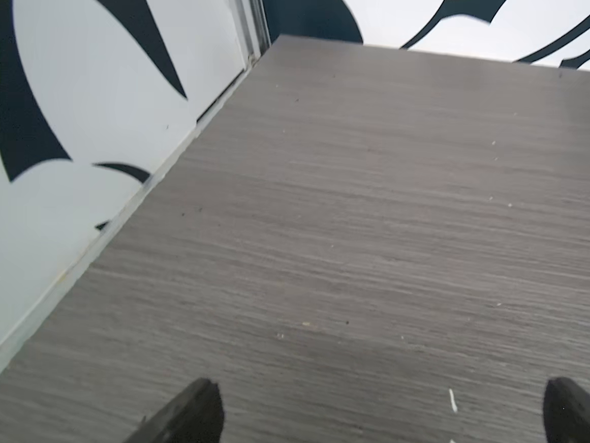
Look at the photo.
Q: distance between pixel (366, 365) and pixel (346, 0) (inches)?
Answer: 16.7in.
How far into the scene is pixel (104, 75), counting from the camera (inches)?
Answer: 13.3in.
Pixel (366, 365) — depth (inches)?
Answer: 7.5in.
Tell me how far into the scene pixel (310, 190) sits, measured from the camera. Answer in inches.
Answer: 11.2in.
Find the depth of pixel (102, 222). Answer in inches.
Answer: 14.4in.
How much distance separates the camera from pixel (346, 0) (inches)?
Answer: 17.1in.
